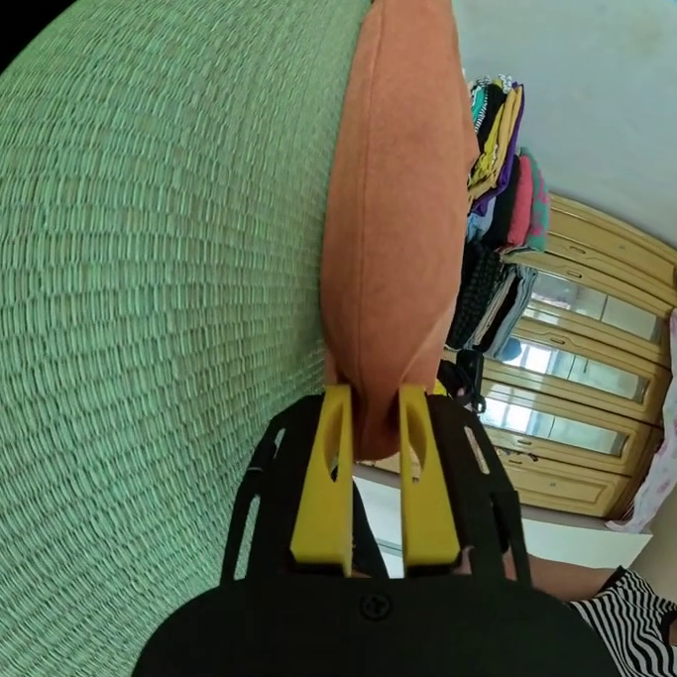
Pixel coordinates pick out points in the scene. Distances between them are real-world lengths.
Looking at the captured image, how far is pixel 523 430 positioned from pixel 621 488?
125.3 centimetres

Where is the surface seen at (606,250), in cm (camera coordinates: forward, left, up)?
(139.9, -185.1, 76.3)

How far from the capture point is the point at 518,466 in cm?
169.7

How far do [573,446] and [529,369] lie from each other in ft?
2.497

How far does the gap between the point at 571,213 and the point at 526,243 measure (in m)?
0.776

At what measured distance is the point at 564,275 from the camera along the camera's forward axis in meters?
1.525

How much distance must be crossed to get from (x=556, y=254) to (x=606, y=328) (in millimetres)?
662

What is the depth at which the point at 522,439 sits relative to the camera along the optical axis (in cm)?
168.7

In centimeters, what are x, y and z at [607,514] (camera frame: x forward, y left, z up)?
(139.0, -240.1, -145.7)

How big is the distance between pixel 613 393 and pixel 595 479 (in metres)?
0.761

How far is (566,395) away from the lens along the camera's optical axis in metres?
1.559

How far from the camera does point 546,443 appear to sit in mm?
1618

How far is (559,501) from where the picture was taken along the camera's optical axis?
1.570 metres

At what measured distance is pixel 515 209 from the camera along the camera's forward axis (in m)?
1.211

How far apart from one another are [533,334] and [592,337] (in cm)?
48.5

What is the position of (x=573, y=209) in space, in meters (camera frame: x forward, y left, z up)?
(1.471, -1.597, 1.030)

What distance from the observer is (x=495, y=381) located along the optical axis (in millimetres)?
1745

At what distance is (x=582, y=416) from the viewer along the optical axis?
1.517 meters
